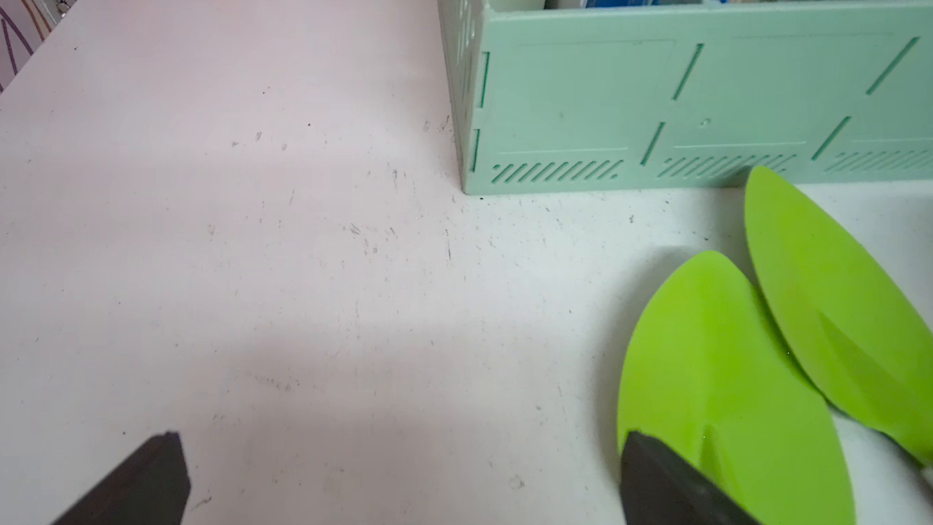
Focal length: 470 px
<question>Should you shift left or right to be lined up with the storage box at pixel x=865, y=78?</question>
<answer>Hmm, right.</answer>
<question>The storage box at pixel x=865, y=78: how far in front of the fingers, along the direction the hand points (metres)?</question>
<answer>About 0.120 m, forward only.</answer>
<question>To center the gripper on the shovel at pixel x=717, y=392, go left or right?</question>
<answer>Right!</answer>
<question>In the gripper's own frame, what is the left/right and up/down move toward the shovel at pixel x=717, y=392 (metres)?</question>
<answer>Shift 0.113 m to the right and 0.044 m down.</answer>
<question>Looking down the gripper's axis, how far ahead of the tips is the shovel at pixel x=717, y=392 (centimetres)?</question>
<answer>That'd be 5.6 cm.</answer>
